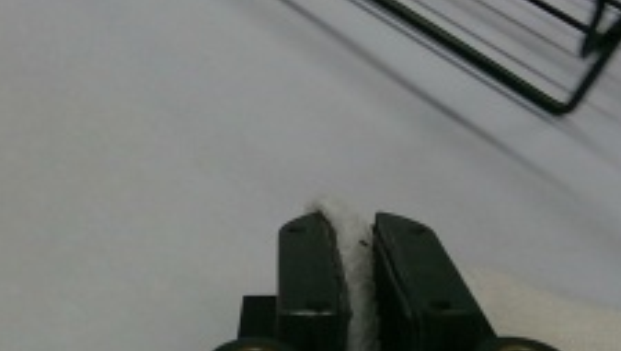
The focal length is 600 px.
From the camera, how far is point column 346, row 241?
11.4 cm or so.
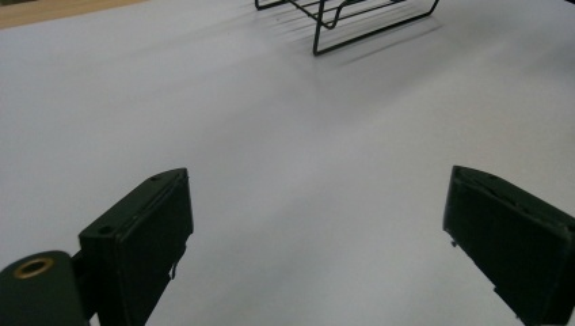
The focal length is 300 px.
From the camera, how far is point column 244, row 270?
16.2 cm or so.
